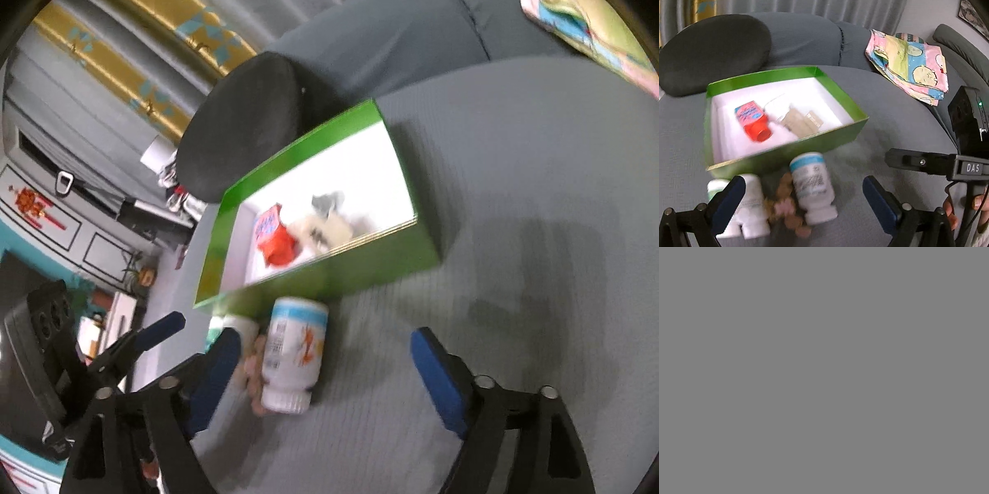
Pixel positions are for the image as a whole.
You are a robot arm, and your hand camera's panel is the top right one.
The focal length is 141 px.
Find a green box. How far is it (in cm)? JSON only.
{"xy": [827, 134], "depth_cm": 18.0}
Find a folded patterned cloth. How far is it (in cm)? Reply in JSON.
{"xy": [909, 62], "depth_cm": 51.3}
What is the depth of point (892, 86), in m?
0.504
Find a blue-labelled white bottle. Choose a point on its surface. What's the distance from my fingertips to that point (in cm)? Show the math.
Where the fingertips would meet: at (805, 172), depth ≈ 13.1 cm
Blue-labelled white bottle: at (813, 188), depth ≈ 14.7 cm
Forward = object depth - fingertip depth = 14.7 - 13.1 = 1.6 cm
Right of the fingertips ≈ 0.8 cm
Down from the fingertips ≈ 2.2 cm
Distance = √(forward² + right² + down²) = √(1.6² + 0.8² + 2.2²) = 2.8 cm
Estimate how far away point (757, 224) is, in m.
0.120
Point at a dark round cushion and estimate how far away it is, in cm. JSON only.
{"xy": [713, 54], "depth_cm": 23.5}
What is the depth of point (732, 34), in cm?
25.4
